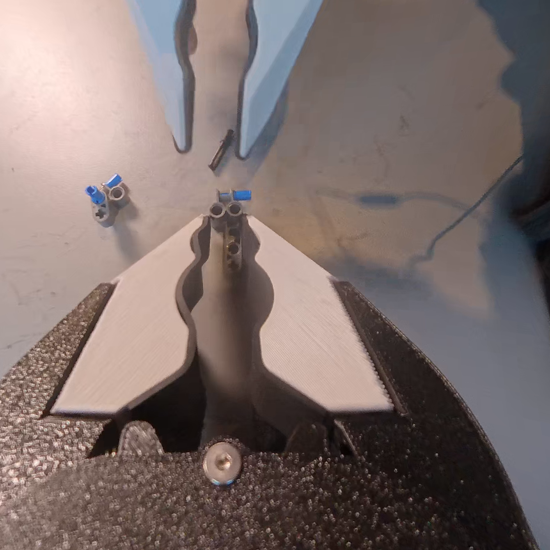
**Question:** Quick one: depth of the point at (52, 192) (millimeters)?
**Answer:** 152 millimeters

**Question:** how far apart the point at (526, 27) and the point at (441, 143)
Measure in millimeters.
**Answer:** 98 millimeters

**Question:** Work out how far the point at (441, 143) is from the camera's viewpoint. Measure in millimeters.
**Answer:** 181 millimeters

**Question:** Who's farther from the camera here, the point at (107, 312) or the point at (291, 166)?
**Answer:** The point at (291, 166)

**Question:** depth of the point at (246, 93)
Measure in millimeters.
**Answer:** 113 millimeters

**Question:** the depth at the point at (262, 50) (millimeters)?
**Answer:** 107 millimeters

